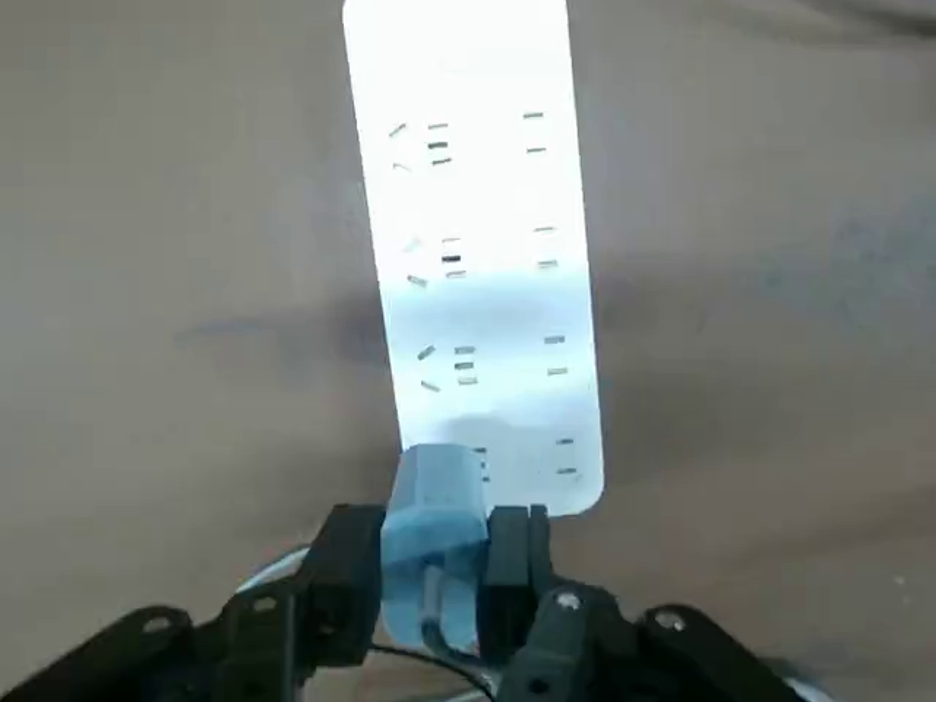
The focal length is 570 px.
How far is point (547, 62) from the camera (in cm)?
20.5
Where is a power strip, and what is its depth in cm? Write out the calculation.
Position in the image: (459, 81)
Opposite edges: (377, 264), (585, 246)
Apparent span = √((585 - 377)² + (264 - 246)²) = 209 px
Actual span ≈ 8.0 cm
Distance = focal length · actual span / apparent span = 570 · 8.0 / 209 = 21.8 cm
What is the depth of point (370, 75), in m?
0.21
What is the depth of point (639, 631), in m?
0.10
